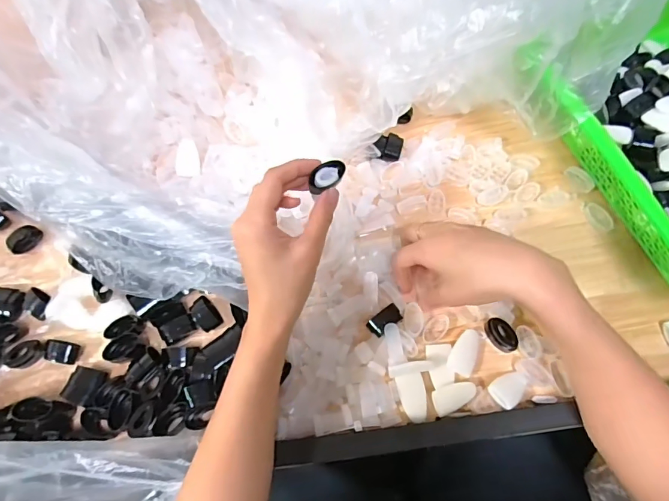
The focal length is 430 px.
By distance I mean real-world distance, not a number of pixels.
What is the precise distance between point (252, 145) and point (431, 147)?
0.206 metres

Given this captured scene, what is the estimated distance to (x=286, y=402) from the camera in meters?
0.388

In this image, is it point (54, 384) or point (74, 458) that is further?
point (54, 384)

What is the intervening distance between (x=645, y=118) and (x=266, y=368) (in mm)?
440

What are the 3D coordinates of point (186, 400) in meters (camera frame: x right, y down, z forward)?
(-0.132, 0.133, 0.381)

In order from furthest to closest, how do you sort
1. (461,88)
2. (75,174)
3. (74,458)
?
(461,88), (75,174), (74,458)

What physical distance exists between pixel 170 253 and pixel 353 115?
0.717ft

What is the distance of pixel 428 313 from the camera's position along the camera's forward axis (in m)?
0.424

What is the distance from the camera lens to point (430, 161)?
0.484 m

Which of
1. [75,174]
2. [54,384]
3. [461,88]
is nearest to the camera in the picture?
[75,174]

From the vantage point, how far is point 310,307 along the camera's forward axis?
0.421 meters

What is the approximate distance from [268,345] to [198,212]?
0.535 feet

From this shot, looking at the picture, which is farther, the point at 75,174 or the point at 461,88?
the point at 461,88

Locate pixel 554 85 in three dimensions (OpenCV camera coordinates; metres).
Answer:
(0.209, -0.157, 0.409)

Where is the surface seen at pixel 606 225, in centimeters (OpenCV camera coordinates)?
(28.1, -2.6, 44.4)

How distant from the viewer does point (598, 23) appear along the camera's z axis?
351mm

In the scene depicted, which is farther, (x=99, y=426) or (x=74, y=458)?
(x=99, y=426)

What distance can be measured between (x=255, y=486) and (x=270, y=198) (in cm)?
21.4

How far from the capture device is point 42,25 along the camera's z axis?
392 millimetres

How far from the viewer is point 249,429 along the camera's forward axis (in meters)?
0.317

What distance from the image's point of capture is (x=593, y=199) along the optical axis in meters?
0.460

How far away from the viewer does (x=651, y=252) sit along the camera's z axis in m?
0.410

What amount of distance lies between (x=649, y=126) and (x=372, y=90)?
0.916 ft
